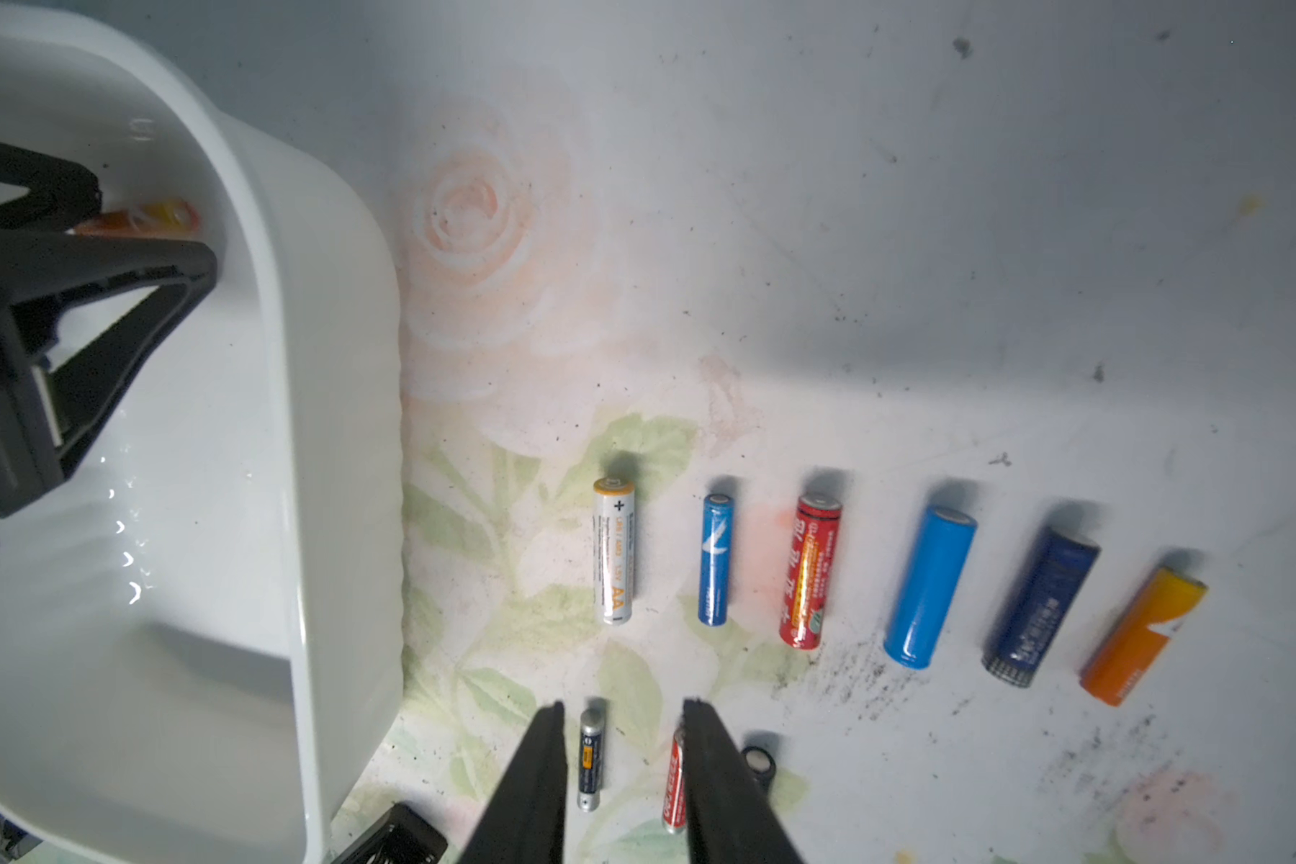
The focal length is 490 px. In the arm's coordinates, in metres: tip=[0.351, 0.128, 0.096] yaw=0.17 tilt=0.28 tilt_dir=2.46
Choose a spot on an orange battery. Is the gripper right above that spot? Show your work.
Orange battery: pixel (145, 217)
Going straight down, the gripper lands at: (657, 533)
Error right in the picture: about -0.180 m
Error up in the picture: about 0.102 m
Picture right, in the arm's axes = (cos(yaw), sin(yaw)) = (cos(0.17), sin(0.17)) = (0.986, 0.169)
Picture up, in the arm's axes = (-sin(yaw), cos(yaw)) = (-0.169, 0.986)
Move = error right * picture right + error up * picture up = -0.180 * (0.986, 0.169) + 0.102 * (-0.169, 0.986) = (-0.195, 0.070) m
Goal = tip + move = (0.351, 0.128) + (-0.195, 0.070) = (0.156, 0.198) m
Length of the move = sqrt((-0.195)^2 + 0.070^2) = 0.207 m
Lined up (within 0.02 m)? 0.207 >= 0.02, so no
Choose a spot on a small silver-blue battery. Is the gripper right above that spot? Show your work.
Small silver-blue battery: pixel (590, 759)
Going straight down, the gripper lands at: (657, 533)
Error right in the picture: about -0.024 m
Error up in the picture: about -0.093 m
Picture right, in the arm's axes = (cos(yaw), sin(yaw)) = (cos(0.17), sin(0.17)) = (0.986, 0.169)
Picture up, in the arm's axes = (-sin(yaw), cos(yaw)) = (-0.169, 0.986)
Move = error right * picture right + error up * picture up = -0.024 * (0.986, 0.169) + (-0.093) * (-0.169, 0.986) = (-0.008, -0.096) m
Goal = tip + move = (0.351, 0.128) + (-0.008, -0.096) = (0.343, 0.032) m
Length of the move = sqrt((-0.008)^2 + (-0.096)^2) = 0.096 m
Lined up (within 0.02 m)? 0.096 >= 0.02, so no
